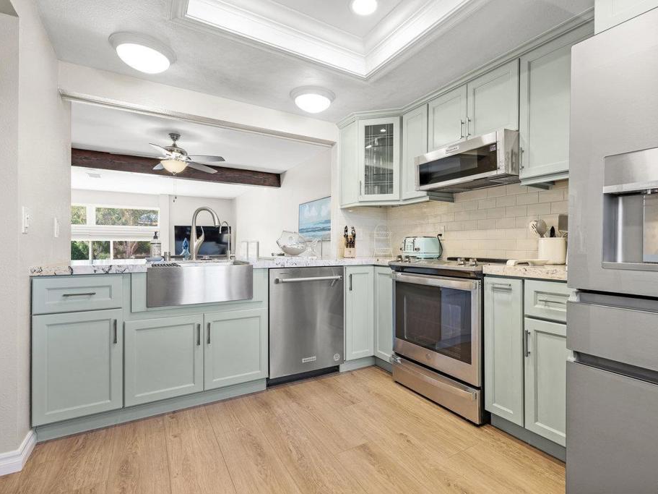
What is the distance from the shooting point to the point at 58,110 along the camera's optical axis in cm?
236

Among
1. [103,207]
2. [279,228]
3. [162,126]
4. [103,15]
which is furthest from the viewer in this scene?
[103,207]

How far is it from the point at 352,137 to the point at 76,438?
9.55 feet

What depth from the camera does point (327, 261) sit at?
280 cm

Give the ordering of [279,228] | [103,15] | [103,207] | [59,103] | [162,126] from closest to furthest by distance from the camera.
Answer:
[103,15], [59,103], [162,126], [279,228], [103,207]

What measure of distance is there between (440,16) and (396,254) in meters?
2.09

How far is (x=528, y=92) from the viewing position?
2001 millimetres

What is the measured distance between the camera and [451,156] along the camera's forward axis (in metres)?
2.40

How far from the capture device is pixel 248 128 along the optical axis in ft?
9.85

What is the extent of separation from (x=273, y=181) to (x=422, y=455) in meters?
5.42

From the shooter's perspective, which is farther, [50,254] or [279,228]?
[279,228]

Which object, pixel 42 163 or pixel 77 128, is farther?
pixel 77 128

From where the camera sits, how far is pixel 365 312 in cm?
298

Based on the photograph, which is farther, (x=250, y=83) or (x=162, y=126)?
(x=162, y=126)

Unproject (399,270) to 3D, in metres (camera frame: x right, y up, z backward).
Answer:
(0.54, -0.18, -2.63)

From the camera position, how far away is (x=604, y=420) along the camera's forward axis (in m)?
1.08

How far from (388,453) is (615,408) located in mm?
1061

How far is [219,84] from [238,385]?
7.24 ft

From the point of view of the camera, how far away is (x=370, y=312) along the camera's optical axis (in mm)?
2990

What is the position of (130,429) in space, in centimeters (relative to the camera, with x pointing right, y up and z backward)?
(-115, -106, -207)

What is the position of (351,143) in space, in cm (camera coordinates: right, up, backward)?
(22, 97, -324)

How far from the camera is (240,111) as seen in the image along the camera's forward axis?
9.64 ft

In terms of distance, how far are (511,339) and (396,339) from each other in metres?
0.97
